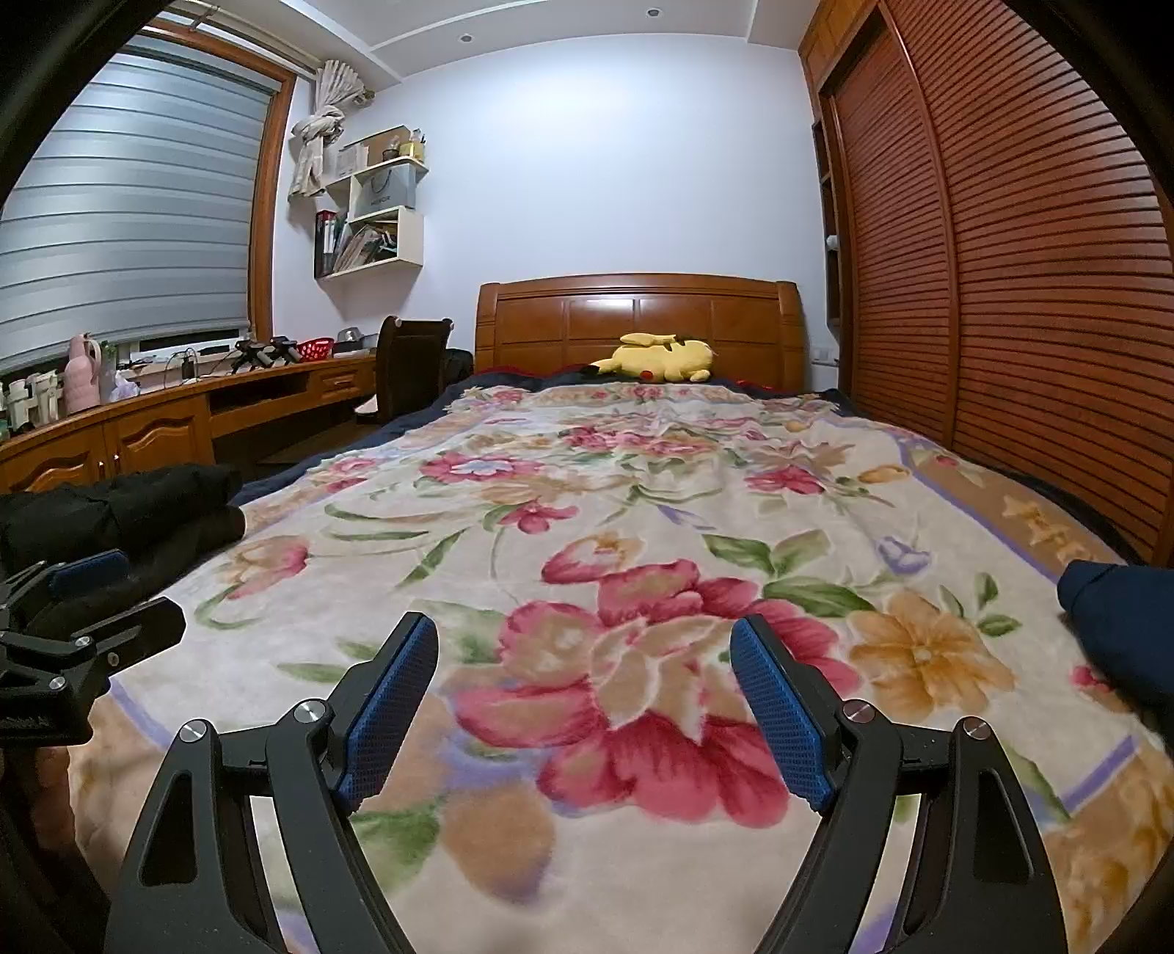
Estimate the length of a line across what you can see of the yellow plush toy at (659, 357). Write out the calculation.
True size ≈ 36.6 cm
Edge pixels: (612, 355), (711, 360)
Size in pixels = √((711 − 612)² + (360 − 355)²) = 99 px
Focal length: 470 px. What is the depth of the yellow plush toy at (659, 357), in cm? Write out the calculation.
Depth = focal length × true size / size in pixels = 470 × 36.6 / 99 = 173.8 cm
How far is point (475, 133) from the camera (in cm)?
173.5
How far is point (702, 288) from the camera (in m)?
1.746
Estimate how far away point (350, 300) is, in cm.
196.5
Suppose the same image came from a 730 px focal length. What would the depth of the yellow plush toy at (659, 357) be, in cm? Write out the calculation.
Depth = focal length × true size / size in pixels = 730 × 36.6 / 99 = 269.9 cm
